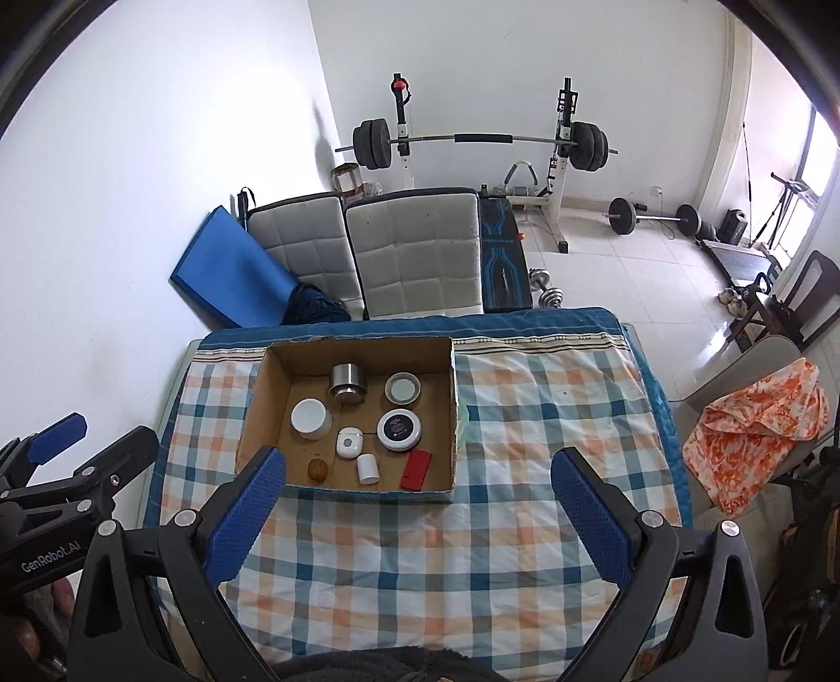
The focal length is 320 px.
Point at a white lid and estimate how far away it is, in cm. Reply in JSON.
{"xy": [398, 429], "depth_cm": 53.0}
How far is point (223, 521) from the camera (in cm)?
6.9
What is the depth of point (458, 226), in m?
0.892
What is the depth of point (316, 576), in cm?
42.5
